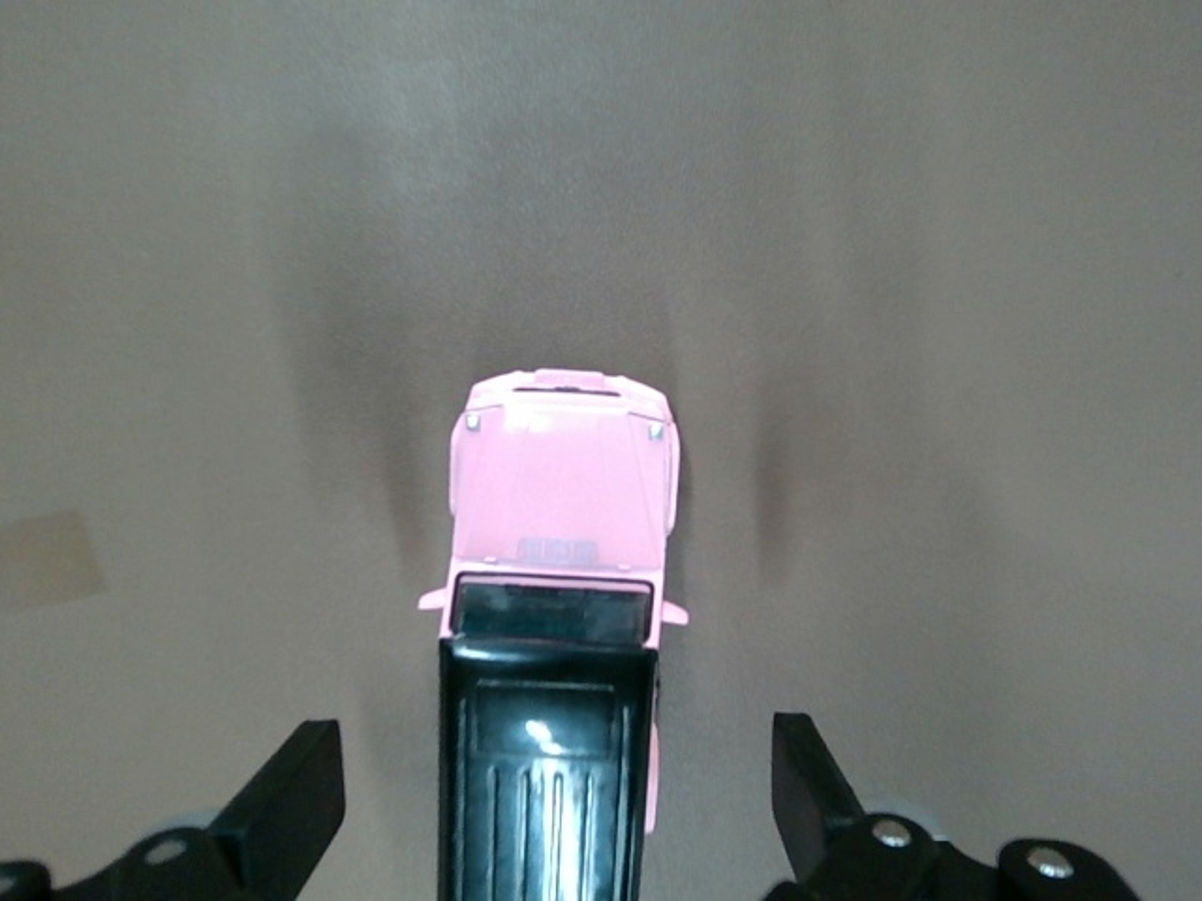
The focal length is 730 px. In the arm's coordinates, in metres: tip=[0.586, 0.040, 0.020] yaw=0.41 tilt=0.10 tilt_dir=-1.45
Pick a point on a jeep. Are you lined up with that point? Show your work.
Jeep: pixel (558, 639)
Where the gripper would land: (561, 733)
Gap right in the picture ≈ 0.003 m
Gap up in the picture ≈ 0.036 m
Picture right, in the arm's axes = (cos(yaw), sin(yaw)) = (cos(0.41), sin(0.41)) = (0.917, 0.399)
Picture up, in the arm's axes = (-sin(yaw), cos(yaw)) = (-0.399, 0.917)
Move = gap right × picture right + gap up × picture up = 0.003 × (0.917, 0.399) + 0.036 × (-0.399, 0.917) = (-0.012, 0.034) m
New position = tip + move = (0.586, 0.040) + (-0.012, 0.034) = (0.574, 0.074) m
Distance to move = √((-0.012)² + 0.034²) = 0.036 m
Lined up (within 0.02 m)? 0.036 ≥ 0.02, so no
